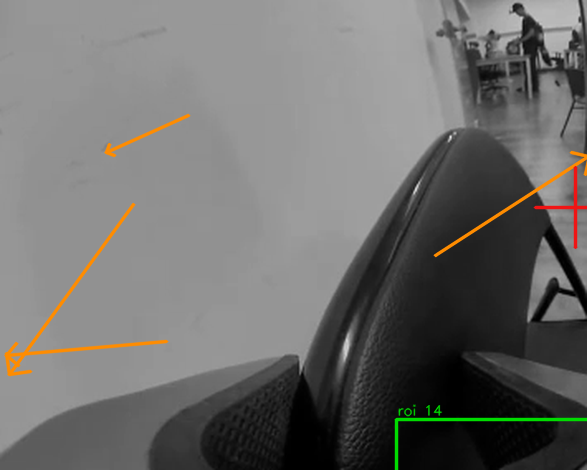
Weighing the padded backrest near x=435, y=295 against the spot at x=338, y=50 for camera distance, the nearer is the padded backrest near x=435, y=295.
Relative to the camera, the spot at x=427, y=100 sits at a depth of 803 mm.
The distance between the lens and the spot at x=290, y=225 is 347 mm.
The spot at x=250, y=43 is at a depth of 286 mm.
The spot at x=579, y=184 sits 871 mm from the camera.
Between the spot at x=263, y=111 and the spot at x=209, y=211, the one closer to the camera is the spot at x=209, y=211.
